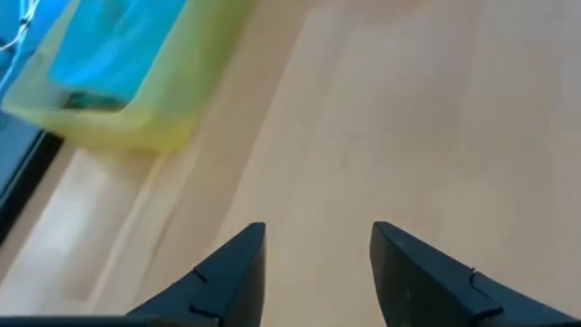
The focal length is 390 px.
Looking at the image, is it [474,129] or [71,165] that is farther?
[71,165]

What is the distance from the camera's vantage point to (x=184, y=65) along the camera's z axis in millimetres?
309

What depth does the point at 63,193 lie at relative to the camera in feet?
1.187

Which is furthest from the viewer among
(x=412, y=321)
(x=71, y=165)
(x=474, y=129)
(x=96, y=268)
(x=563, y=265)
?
(x=71, y=165)

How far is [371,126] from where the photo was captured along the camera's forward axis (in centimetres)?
26.2

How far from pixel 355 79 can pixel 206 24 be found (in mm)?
138

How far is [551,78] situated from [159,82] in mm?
259

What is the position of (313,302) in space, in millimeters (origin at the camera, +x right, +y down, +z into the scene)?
(13, 80, 218)

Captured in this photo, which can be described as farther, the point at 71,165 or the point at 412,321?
the point at 71,165

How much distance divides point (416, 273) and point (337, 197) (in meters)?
0.170

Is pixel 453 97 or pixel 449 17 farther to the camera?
pixel 449 17

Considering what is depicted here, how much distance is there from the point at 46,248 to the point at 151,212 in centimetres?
11.6

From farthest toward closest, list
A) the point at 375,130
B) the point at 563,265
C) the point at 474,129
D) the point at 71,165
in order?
the point at 71,165 > the point at 375,130 > the point at 474,129 > the point at 563,265

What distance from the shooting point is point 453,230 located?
8.20 inches

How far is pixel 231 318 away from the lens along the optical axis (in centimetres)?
6.4

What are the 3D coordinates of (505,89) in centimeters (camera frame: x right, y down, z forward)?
(13.1, -4.5, 23.8)

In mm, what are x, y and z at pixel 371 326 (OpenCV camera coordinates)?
(43, 86, 200)

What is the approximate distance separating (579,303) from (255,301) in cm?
16.6

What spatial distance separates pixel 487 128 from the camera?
230 mm

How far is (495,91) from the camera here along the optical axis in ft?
0.786

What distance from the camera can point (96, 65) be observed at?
0.342 m

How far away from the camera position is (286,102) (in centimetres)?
30.4

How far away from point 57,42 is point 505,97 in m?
0.400
